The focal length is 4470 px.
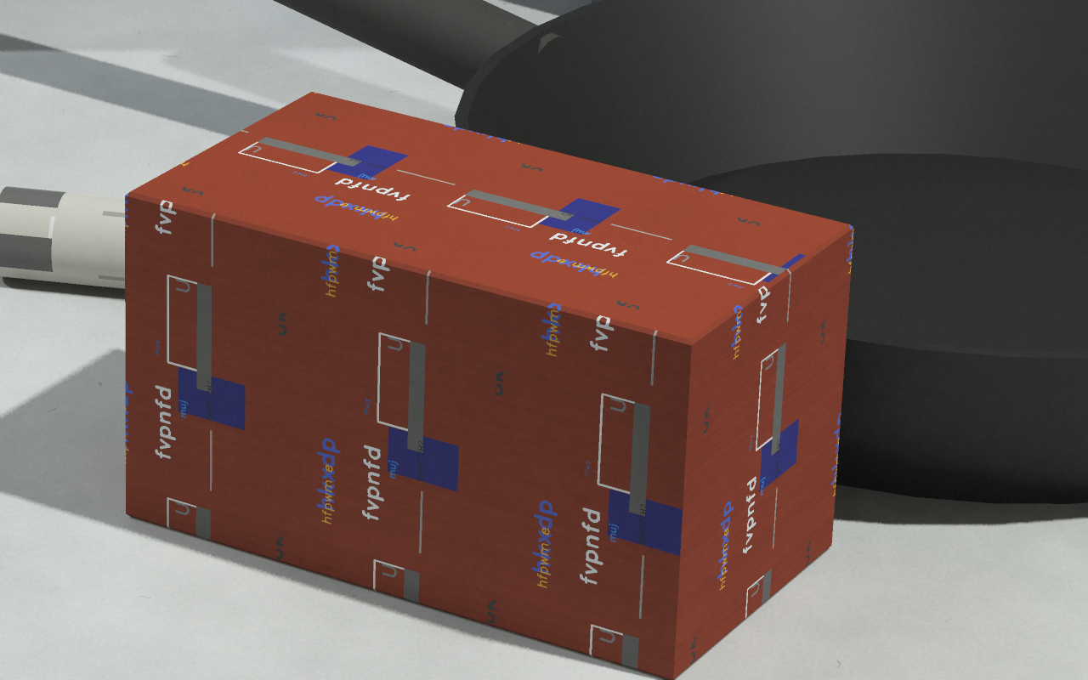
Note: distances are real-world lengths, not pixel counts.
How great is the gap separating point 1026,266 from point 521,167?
183mm

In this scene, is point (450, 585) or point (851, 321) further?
point (851, 321)

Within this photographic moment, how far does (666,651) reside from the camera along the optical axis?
86.8 centimetres

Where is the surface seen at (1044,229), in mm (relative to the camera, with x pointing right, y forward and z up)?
(120, 1075, 26)

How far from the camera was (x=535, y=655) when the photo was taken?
0.878 metres

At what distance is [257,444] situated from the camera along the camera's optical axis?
90.2 cm

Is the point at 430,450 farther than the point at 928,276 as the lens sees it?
No

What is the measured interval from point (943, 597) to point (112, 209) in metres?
0.230

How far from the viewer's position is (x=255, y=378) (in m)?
0.896

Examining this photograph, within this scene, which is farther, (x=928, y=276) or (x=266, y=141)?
(x=928, y=276)

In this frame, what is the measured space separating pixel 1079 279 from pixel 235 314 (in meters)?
0.244

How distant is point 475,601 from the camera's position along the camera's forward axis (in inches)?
34.95

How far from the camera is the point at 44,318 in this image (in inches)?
40.04

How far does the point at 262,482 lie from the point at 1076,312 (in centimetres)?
22.3

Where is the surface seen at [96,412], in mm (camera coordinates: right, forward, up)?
(-97, 972, -16)

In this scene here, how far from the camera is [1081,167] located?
1.112 metres

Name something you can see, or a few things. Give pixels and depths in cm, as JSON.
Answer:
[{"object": "box", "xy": [486, 376], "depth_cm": 86.7}]

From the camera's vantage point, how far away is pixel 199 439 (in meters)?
0.909
